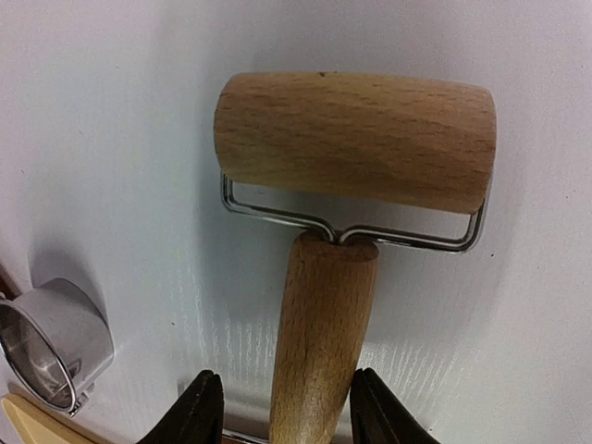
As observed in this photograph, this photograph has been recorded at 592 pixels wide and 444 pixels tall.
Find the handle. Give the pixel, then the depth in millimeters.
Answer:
[324,334], 81 millimeters

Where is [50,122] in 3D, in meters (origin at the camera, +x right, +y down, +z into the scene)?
(-0.108, -0.045, 0.111)

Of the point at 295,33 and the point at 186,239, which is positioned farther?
the point at 186,239

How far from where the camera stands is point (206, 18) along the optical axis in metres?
0.091

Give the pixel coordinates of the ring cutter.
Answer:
[46, 343]

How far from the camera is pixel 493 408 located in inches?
4.15

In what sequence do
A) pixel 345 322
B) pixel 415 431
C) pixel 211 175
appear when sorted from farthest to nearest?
pixel 211 175
pixel 345 322
pixel 415 431

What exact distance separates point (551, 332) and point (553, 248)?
1.48 inches

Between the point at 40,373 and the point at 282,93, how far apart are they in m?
0.167

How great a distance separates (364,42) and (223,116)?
0.050 m

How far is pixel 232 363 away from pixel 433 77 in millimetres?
127

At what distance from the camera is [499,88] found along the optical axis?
0.080 metres

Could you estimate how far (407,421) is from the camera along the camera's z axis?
0.209ft

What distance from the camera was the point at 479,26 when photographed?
7.6 cm

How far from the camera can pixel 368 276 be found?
80 mm

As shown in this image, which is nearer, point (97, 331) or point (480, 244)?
point (480, 244)

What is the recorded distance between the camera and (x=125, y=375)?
13.7 cm

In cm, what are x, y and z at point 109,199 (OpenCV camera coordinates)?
(-7.2, -0.9, 11.3)

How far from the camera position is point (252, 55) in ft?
0.301
